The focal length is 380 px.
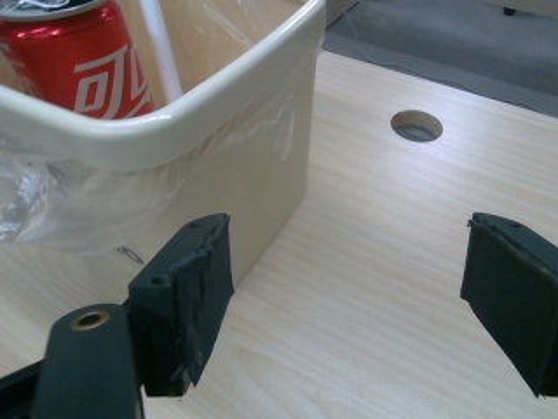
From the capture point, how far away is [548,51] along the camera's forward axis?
169.6 centimetres

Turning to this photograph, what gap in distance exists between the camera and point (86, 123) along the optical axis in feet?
0.441

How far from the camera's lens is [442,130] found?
35.5 cm

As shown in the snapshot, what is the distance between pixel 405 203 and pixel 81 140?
234 mm

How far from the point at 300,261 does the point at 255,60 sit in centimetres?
14.8

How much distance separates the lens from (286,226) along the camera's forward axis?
0.287 metres

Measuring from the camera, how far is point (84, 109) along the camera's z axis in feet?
0.647

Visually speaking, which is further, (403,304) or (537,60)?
(537,60)

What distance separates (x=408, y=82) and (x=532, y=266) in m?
0.383

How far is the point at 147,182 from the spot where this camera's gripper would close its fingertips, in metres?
0.079

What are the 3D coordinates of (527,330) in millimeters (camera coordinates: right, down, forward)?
(49, 24, 70)

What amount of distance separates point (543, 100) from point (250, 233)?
67.49 inches

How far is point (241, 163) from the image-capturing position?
193 millimetres

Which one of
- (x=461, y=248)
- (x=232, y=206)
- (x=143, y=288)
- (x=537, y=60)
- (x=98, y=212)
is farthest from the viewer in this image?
(x=537, y=60)

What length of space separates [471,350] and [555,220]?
5.46 inches

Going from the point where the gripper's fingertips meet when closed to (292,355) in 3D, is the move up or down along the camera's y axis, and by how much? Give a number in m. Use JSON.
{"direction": "down", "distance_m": 0.081}

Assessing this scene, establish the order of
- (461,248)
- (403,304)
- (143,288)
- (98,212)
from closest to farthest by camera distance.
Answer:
(143,288), (98,212), (403,304), (461,248)

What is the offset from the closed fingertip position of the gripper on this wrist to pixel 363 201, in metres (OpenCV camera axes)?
(0.049, -0.013, 0.188)

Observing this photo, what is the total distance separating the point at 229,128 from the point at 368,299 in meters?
0.147

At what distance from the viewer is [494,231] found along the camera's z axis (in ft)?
0.269

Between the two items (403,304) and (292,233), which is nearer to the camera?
(403,304)

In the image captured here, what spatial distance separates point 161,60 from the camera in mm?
248

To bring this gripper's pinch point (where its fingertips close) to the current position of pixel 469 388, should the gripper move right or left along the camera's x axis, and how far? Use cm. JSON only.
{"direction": "right", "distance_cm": 9.1}

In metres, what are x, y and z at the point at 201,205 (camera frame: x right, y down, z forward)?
(-0.036, -0.002, 0.181)

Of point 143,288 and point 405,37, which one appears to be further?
point 405,37

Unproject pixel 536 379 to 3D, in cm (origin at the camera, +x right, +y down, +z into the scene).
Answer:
(4.9, 3.2, 6.7)

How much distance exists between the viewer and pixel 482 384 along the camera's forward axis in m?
0.208
